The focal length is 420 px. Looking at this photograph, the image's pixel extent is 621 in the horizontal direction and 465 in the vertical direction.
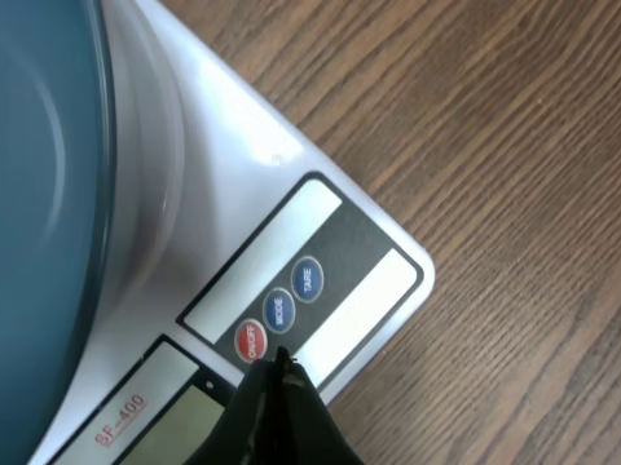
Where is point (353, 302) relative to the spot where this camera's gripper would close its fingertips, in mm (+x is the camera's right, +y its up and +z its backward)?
(22, 10, -50)

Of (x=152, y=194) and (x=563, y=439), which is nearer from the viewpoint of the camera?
(x=152, y=194)

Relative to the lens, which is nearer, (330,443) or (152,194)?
(330,443)

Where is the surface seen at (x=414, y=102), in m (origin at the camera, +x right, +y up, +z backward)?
(0.038, 0.048, -0.158)

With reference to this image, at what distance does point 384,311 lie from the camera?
0.148m

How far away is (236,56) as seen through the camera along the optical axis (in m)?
0.151

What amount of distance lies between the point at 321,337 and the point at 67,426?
0.091 metres

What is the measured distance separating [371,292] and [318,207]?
35 millimetres

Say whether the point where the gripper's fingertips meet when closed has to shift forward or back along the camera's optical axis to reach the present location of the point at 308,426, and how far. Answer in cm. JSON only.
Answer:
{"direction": "back", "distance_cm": 3.1}

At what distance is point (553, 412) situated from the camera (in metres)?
0.174

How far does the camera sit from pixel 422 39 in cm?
15.6

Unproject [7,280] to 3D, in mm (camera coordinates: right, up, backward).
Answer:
(-89, -14, -117)

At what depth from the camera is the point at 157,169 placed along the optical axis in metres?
0.129

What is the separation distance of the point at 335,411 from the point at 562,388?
0.091 meters

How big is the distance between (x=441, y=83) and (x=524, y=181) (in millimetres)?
49

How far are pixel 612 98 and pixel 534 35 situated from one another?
38 mm

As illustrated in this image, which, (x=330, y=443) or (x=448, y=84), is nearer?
(x=330, y=443)

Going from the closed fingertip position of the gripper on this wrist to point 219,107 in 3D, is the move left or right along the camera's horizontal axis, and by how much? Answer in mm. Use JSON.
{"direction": "left", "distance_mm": 22}

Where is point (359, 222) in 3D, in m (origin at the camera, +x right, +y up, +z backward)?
(0.016, 0.003, -0.140)

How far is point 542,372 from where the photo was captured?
0.563 feet

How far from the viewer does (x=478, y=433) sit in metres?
0.172

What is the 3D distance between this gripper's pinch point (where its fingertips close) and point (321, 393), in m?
0.061

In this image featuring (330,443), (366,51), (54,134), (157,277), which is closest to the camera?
(330,443)

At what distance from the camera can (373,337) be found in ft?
0.489

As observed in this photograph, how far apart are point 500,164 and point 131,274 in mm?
138

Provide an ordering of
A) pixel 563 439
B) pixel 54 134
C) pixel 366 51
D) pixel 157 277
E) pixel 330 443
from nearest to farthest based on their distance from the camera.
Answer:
pixel 330 443 < pixel 54 134 < pixel 157 277 < pixel 366 51 < pixel 563 439

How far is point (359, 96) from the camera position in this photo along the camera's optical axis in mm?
156
